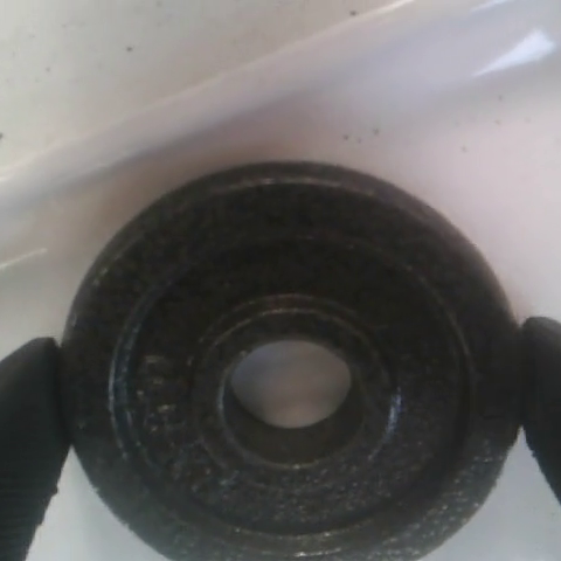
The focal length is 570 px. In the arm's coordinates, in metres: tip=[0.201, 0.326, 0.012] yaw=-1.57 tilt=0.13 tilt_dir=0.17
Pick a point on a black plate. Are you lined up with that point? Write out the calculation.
Black plate: pixel (290, 373)
Going straight down, the gripper lands at: (277, 407)
Gap right in the image ≈ 0.003 m
Gap up in the image ≈ 0.007 m
Image right, in the arm's axes = (cos(yaw), sin(yaw)) = (cos(-1.57), sin(-1.57)) = (0.001, -1.000)
Image up, in the arm's axes = (-sin(yaw), cos(yaw)) = (1.000, 0.001)
Move = gap right * image right + gap up * image up = 0.003 * (0.001, -1.000) + 0.007 * (1.000, 0.001) = (0.007, -0.003) m
Goal = tip + move = (0.201, 0.326) + (0.007, -0.003) = (0.208, 0.323) m
Distance to move = sqrt(0.007^2 + (-0.003)^2) = 0.008 m
Lined up (within 0.02 m)? 0.008 < 0.02, so yes
